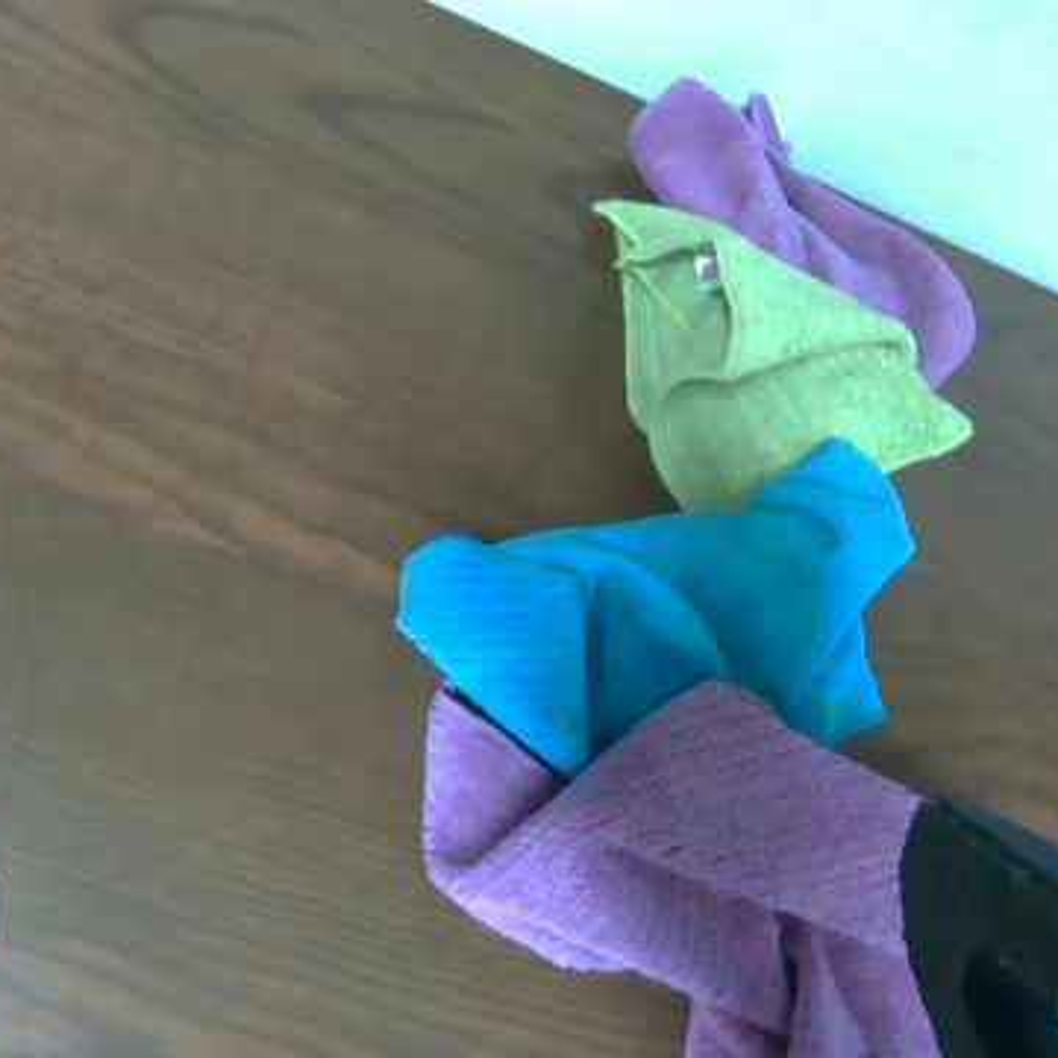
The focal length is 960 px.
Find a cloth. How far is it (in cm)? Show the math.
Pixel: (706, 145)
Endpoints: (648, 105), (974, 327)
Apparent size = √((974 - 648)² + (327 - 105)²) = 394 px
True size ≈ 20.8 cm
Depth = focal length × true size / apparent size = 960 × 20.8 / 394 = 50.7 cm
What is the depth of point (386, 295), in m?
0.460
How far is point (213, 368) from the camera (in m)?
0.420
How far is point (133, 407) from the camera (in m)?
0.403
